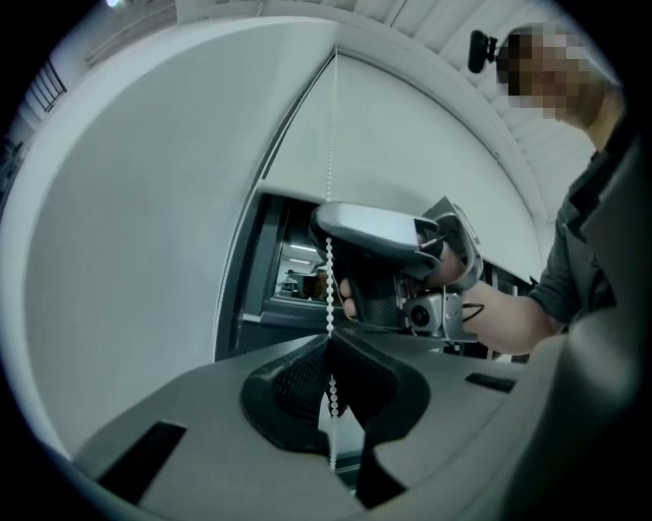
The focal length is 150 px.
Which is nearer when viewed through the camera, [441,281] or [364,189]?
[441,281]

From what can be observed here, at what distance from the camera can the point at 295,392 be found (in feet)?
0.202

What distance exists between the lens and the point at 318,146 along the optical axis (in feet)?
0.920

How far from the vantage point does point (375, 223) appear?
111 mm

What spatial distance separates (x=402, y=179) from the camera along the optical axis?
1.062 ft

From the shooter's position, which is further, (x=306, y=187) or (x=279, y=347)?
(x=306, y=187)

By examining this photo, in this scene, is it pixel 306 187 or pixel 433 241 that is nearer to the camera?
pixel 433 241

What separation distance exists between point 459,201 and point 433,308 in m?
0.484

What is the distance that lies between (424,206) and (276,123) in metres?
0.390

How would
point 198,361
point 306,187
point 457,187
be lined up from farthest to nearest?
point 457,187, point 306,187, point 198,361

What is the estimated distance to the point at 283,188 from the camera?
24.4 cm

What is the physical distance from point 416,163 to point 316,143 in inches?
11.24

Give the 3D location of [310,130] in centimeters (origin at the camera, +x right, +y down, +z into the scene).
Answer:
(-3.7, -28.6, 28.5)

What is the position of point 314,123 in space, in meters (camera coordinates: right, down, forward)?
(-0.029, -0.318, 0.293)

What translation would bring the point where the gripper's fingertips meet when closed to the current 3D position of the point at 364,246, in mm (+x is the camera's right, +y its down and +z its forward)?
(21, -62, 7)

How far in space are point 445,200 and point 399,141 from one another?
0.364 m

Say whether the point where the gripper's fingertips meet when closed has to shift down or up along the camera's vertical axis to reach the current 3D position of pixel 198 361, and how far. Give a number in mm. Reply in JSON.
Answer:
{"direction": "down", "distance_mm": 94}

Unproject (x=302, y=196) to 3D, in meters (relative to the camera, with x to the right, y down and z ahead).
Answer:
(-0.043, -0.107, 0.254)

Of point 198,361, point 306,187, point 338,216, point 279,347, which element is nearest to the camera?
point 279,347

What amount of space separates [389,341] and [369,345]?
0.013 metres

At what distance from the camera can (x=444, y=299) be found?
0.399 ft

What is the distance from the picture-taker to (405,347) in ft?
0.224

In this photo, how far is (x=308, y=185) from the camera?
0.256m

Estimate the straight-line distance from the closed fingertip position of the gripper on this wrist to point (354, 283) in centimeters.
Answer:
5.2

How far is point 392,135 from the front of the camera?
0.358m

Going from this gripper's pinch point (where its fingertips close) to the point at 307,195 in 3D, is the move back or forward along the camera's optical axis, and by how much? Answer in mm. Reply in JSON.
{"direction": "forward", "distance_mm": 144}

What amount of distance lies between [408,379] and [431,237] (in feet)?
0.404
